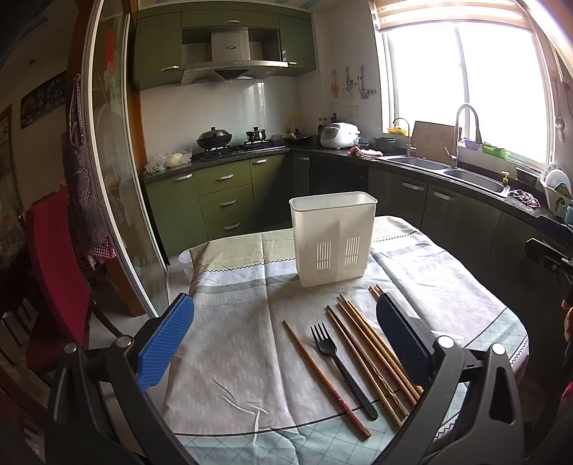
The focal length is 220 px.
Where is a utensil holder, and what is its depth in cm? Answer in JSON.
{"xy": [332, 237], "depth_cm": 35.9}
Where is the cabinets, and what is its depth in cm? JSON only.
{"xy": [229, 200], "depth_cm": 179.8}
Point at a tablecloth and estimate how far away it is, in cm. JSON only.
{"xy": [236, 343], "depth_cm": 30.2}
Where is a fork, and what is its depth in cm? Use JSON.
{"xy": [340, 364], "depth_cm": 25.3}
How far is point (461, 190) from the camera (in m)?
0.715
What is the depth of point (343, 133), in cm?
154.6
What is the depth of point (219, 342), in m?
0.304
